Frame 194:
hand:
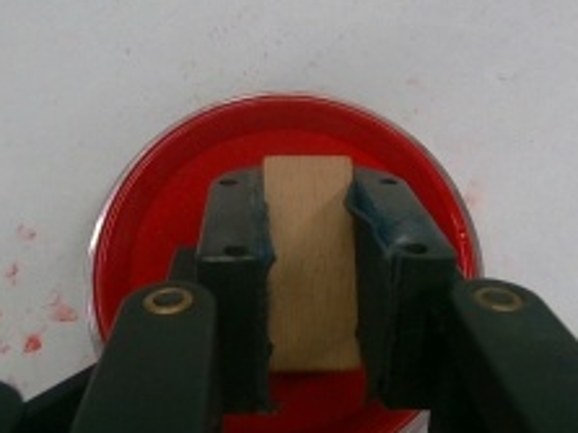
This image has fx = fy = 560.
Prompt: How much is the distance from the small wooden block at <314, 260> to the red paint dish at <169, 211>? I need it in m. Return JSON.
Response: {"result_m": 0.035}

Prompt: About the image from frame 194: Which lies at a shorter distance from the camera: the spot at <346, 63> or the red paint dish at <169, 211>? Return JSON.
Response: {"result": "red paint dish at <169, 211>"}

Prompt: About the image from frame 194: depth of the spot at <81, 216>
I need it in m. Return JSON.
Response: {"result_m": 0.129}

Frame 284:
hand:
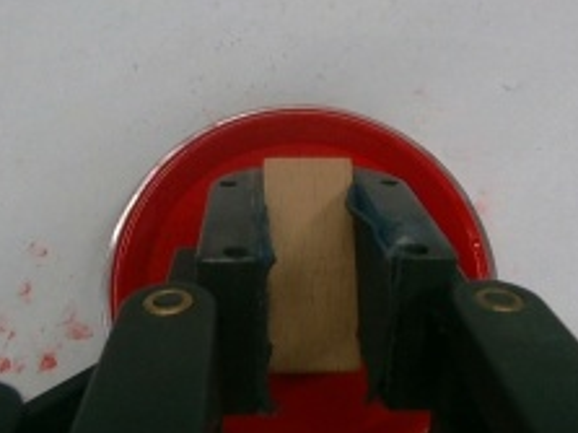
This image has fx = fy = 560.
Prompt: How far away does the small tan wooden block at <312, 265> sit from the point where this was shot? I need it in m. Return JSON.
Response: {"result_m": 0.098}

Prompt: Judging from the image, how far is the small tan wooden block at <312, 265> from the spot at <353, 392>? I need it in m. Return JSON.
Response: {"result_m": 0.026}

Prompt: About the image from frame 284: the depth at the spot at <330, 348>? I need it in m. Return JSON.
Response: {"result_m": 0.098}

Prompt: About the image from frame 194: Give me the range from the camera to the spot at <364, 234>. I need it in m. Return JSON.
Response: {"result_m": 0.093}

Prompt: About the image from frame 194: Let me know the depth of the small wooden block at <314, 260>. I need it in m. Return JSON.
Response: {"result_m": 0.099}

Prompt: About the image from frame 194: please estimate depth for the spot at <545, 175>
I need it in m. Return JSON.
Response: {"result_m": 0.131}

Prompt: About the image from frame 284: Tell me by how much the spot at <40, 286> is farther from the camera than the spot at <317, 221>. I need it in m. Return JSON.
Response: {"result_m": 0.026}

